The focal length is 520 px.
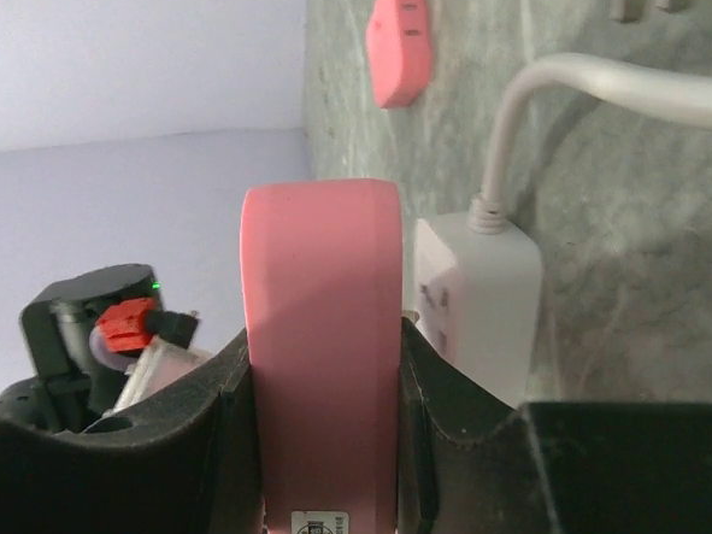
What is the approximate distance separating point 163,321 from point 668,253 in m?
0.18

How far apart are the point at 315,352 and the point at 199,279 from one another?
78.2cm

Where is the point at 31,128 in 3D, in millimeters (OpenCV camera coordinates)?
(-520, -222, 832)

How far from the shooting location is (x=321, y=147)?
2.372 ft

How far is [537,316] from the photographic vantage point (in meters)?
0.18

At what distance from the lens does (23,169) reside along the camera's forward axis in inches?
34.18

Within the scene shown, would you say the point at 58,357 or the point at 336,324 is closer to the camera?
the point at 336,324

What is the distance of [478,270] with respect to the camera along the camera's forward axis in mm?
173

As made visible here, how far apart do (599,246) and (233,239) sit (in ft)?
2.55

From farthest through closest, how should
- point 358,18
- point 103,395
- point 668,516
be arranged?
1. point 358,18
2. point 103,395
3. point 668,516

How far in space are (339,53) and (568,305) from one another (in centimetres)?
41.2

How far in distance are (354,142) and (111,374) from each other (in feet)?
0.96

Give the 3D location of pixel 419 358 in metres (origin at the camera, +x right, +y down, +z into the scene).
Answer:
(0.013, 0.019, 0.107)

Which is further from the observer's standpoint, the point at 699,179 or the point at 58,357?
the point at 58,357

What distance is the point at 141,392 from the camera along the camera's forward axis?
19.6 cm

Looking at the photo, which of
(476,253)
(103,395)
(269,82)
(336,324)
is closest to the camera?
(336,324)

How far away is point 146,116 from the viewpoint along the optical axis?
856mm

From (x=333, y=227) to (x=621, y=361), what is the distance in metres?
0.10

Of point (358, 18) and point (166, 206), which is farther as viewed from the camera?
point (166, 206)

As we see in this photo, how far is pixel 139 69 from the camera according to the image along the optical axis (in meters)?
0.75

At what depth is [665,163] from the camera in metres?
0.12

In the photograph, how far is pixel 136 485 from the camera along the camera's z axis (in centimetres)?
5.1

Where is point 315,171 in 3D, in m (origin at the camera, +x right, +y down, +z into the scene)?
(-0.065, -0.152, 0.835)
